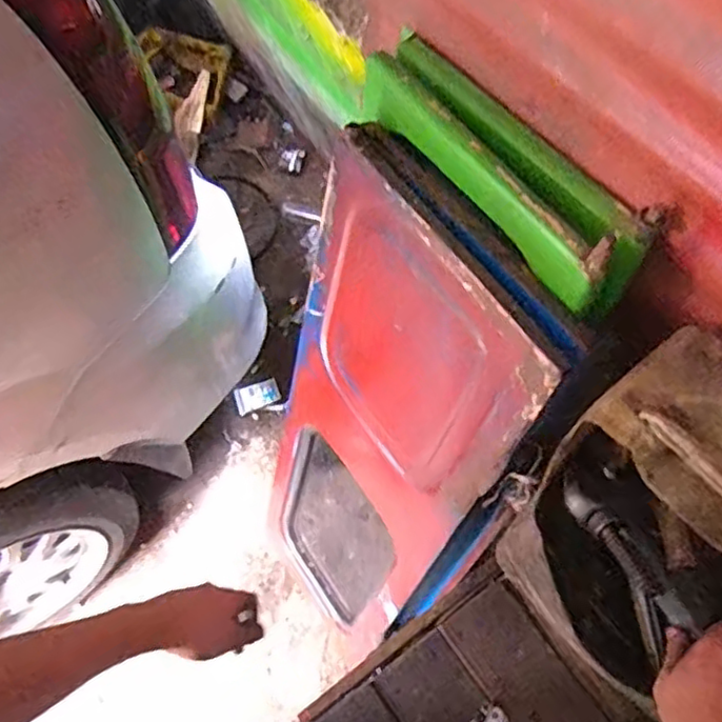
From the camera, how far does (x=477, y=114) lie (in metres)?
0.728

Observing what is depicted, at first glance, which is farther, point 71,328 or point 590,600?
point 71,328

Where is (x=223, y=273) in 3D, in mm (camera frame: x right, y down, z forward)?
(-223, -142, 1143)

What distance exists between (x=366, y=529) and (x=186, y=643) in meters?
1.087

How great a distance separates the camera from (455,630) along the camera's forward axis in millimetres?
798

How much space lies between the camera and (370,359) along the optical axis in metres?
0.869

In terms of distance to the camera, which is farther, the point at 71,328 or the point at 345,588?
the point at 345,588

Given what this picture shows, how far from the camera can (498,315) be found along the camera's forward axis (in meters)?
0.622

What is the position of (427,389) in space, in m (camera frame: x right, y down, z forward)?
(0.079, 0.034, 0.798)

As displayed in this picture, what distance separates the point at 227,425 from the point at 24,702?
1.181 meters

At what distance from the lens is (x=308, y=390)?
3.529 ft

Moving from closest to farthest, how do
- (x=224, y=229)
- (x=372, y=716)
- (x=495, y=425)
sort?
(x=495, y=425) < (x=372, y=716) < (x=224, y=229)

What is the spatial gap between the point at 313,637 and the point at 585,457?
0.877m

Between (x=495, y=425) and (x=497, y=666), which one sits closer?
(x=495, y=425)

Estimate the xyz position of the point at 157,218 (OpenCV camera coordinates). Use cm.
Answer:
(-29.1, -20.3, 101.2)

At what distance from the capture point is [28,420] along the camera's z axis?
3.351 feet

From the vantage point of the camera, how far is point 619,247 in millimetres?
619

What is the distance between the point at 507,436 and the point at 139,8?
2118mm

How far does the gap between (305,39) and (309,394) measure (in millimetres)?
744

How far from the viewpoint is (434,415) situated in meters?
0.800

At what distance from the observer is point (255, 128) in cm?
199.8

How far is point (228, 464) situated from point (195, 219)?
0.760 m

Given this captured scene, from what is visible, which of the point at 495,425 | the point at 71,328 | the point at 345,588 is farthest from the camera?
the point at 345,588
